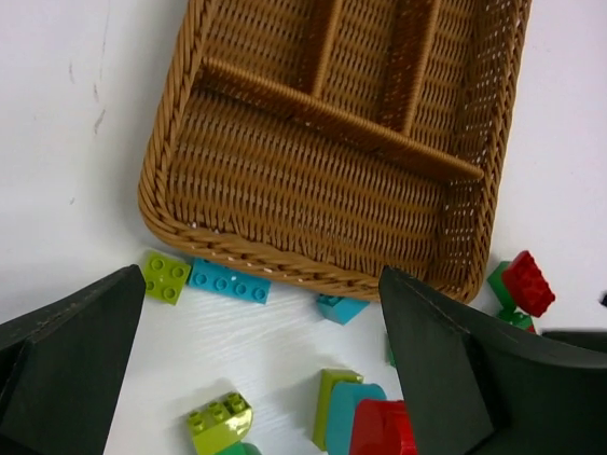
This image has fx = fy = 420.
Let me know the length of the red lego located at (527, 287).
~6.1 cm

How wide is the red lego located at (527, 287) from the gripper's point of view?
~3.5 cm

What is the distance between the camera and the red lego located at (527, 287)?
~41.6 cm

